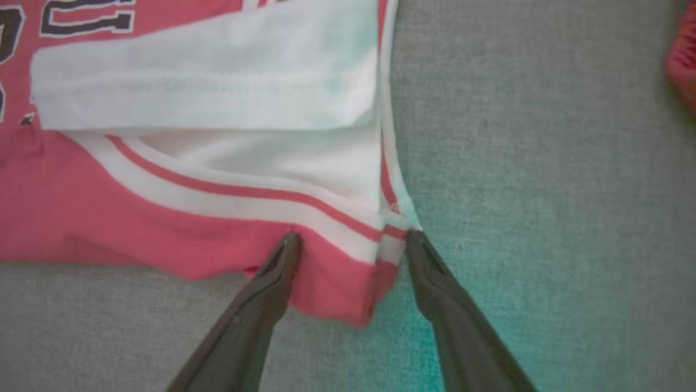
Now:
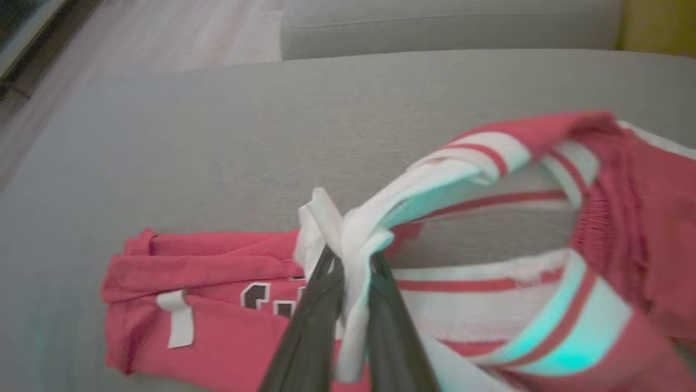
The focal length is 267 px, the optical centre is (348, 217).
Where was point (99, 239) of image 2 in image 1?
out of view
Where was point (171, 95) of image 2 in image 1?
out of view
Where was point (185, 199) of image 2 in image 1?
out of view
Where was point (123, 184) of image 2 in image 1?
out of view
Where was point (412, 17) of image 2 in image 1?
out of view
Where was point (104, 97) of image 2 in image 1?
out of view
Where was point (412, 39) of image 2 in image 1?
out of view
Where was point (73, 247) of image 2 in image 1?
out of view
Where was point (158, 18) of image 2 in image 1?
out of view
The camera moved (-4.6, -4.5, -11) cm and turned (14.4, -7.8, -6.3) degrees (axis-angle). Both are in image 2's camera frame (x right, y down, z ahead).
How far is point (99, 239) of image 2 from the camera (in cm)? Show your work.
Match in image 1: out of view, so can't triangulate
Depth by eye ~ 33.2 cm
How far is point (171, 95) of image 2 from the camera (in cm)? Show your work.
Match in image 1: out of view, so can't triangulate
Depth by eye ~ 41.5 cm
